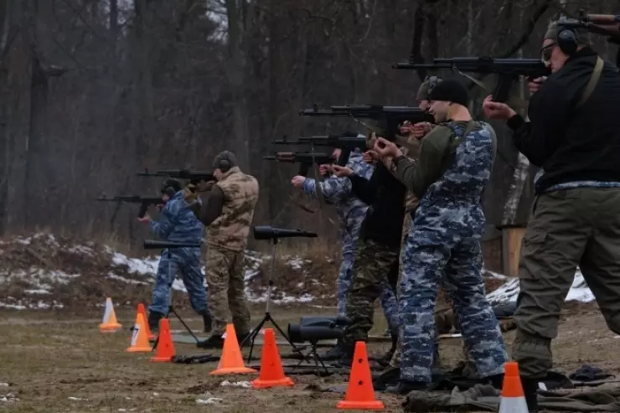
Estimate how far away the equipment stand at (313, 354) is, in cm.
1401.9
